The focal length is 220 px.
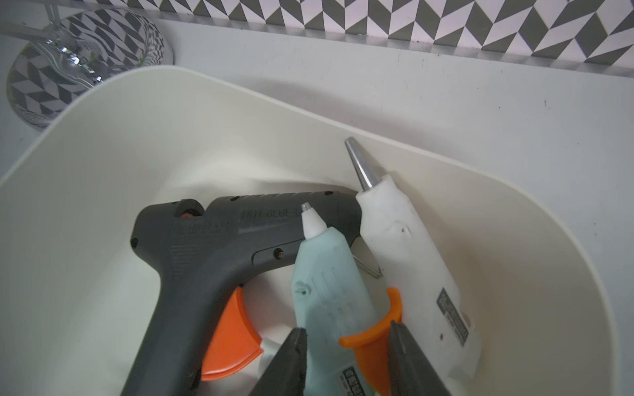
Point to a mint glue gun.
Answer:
(326, 280)

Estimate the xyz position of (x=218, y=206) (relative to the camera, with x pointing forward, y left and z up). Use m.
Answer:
(0.127, 0.059, -0.002)

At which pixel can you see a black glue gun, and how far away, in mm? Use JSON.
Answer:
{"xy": [205, 247], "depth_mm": 120}

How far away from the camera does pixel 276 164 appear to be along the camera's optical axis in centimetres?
15.0

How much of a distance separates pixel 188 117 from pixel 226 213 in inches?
2.40

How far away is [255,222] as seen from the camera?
0.399 feet

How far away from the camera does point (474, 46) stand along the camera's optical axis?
0.765ft

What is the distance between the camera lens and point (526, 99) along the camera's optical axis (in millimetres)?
214

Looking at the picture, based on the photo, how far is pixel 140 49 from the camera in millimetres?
228

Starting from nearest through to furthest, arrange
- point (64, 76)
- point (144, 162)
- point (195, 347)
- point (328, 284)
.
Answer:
point (328, 284)
point (195, 347)
point (144, 162)
point (64, 76)

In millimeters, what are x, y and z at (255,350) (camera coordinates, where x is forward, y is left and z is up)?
(121, 36, -76)

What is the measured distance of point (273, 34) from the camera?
0.258m

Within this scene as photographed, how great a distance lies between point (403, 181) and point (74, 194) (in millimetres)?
183

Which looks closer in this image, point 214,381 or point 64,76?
point 214,381

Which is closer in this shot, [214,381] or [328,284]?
[328,284]

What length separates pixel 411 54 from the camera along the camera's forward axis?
23.9 centimetres

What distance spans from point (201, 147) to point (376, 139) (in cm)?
11.7

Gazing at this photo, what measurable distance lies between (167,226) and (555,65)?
0.367 m

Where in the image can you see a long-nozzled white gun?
(405,247)

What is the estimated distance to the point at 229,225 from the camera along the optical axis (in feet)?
0.401
